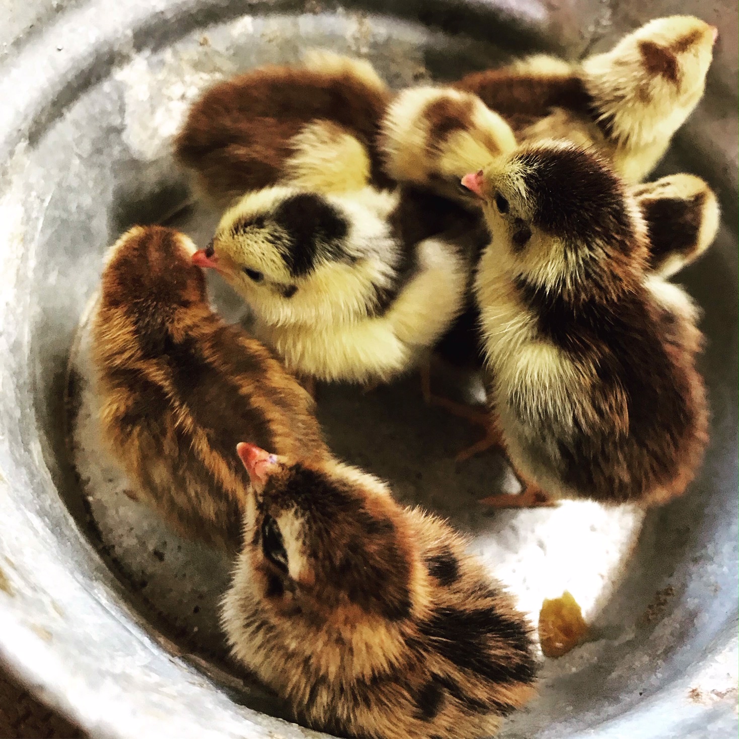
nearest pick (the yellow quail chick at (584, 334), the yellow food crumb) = the yellow quail chick
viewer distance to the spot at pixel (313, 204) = 7.3 inches
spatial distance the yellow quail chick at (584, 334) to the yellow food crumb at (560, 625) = 2.9 inches
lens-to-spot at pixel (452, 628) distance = 6.7 inches
